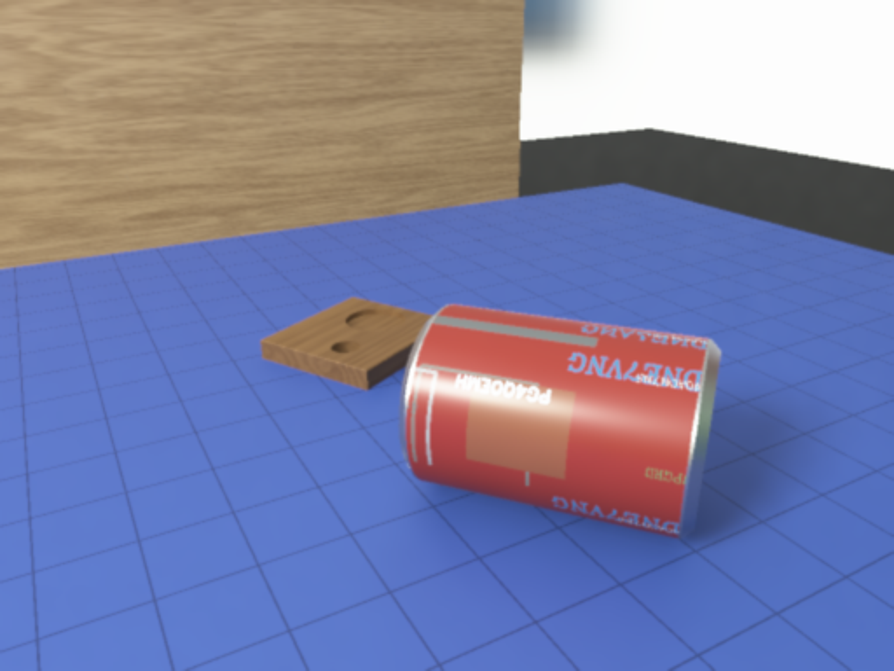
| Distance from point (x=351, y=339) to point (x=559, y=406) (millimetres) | 193 mm |
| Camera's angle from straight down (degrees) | 67° |
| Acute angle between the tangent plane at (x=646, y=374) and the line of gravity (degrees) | 59° |
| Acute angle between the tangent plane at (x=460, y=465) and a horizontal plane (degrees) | 75° |
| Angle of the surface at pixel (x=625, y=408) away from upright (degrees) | 38° |
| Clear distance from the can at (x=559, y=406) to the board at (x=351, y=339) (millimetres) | 65 mm |
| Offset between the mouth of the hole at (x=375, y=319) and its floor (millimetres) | 4 mm |
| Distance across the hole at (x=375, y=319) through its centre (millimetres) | 36 mm |
